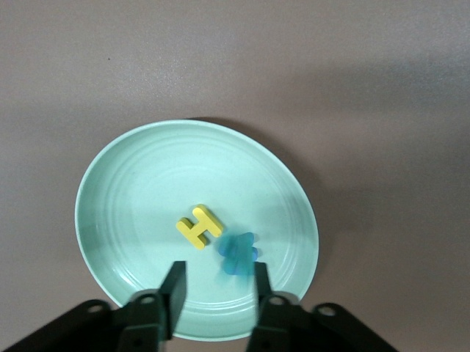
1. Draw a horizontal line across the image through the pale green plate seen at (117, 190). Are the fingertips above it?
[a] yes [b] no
b
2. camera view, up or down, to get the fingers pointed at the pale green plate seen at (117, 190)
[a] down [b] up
b
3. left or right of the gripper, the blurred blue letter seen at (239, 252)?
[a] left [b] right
b
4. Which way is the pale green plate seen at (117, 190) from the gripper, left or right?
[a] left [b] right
a
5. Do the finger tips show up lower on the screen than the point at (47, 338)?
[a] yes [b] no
b
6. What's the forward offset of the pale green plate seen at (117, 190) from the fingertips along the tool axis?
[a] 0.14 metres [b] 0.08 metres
b
